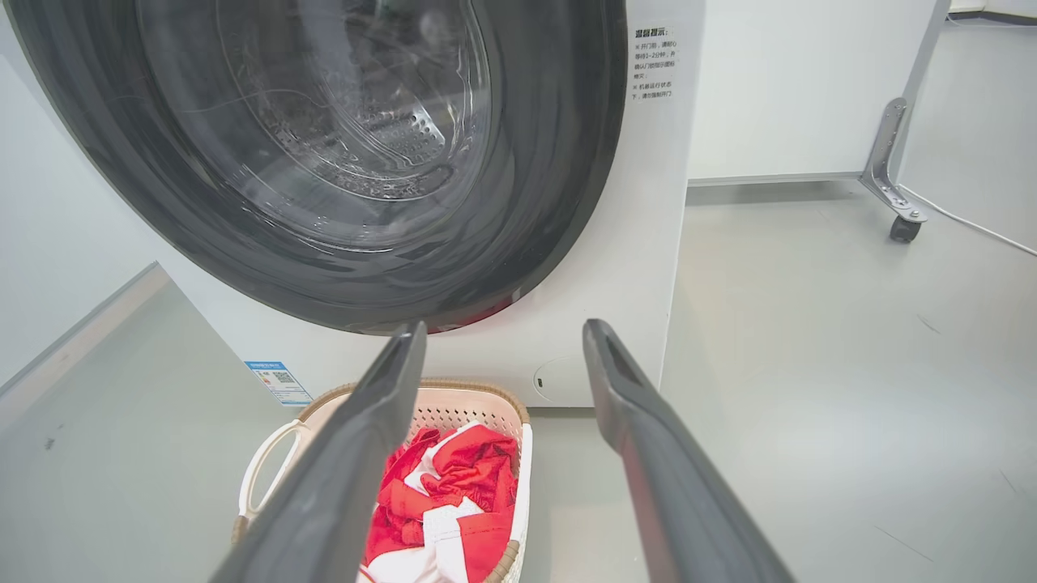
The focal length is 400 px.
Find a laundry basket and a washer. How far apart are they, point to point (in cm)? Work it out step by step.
Laundry basket: pixel (455, 402), depth ≈ 48.6 cm
Washer: pixel (394, 163), depth ≈ 40.5 cm
Offset in the image plane ≈ 26.2 cm
Depth offset = 48.6 − 40.5 = 8.1 cm
Distance = √(offset in the image plane² + depth offset²) = √(26.2² + 8.1²) = 27.4 cm
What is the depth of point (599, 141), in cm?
31.6
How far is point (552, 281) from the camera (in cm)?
43.5
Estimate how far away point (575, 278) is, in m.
0.431
